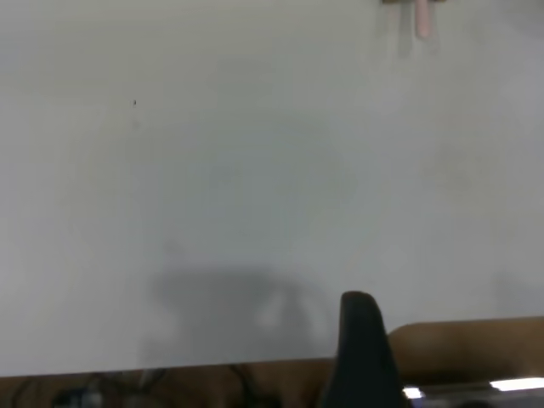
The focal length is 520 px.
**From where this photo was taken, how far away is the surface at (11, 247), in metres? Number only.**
0.453

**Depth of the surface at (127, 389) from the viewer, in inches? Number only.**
17.3

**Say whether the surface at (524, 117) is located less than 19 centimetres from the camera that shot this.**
no

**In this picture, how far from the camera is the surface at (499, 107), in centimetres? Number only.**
48.2

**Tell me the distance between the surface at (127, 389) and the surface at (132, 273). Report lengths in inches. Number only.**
3.8

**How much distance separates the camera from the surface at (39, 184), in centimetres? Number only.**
46.1

